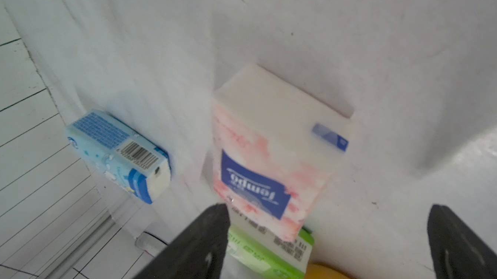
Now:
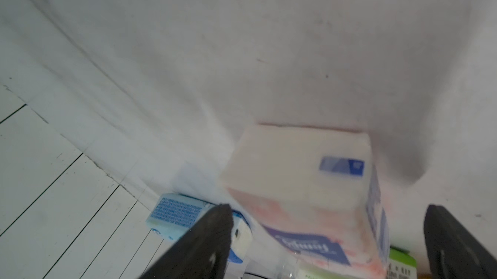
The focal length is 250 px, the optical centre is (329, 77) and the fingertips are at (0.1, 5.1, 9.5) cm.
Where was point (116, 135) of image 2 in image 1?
[71, 29]
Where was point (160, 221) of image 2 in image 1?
[81, 133]
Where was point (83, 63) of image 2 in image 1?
out of view
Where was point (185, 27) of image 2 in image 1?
out of view
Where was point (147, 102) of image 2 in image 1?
[122, 5]
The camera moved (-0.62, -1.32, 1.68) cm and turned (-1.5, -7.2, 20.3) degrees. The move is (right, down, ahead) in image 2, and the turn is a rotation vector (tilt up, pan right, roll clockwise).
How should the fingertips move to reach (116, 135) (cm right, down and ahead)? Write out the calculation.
Match in image 1: (71, 29)
Lens distortion: small, but non-square pixels can throw off triangulation
Estimated depth ≈ 16.3 cm
Right of the camera ≈ -14.0 cm
Down from the camera ≈ 3.5 cm
From the fingertips = (right, down, depth) - fingertips = (-14.0, 3.5, 16.3) - (0.1, 5.1, 9.5) = (-14.1, -1.6, 6.8) cm
Between the fingers? no
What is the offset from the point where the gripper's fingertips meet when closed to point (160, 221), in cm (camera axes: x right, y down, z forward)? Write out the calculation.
Match in image 1: (81, 133)
Lens distortion: small, but non-square pixels can throw off triangulation
Estimated depth ≈ 20.1 cm
Right of the camera ≈ -13.7 cm
Down from the camera ≈ 10.9 cm
From the fingertips = (right, down, depth) - fingertips = (-13.7, 10.9, 20.1) - (0.1, 5.1, 9.5) = (-13.8, 5.8, 10.6) cm
Between the fingers? no
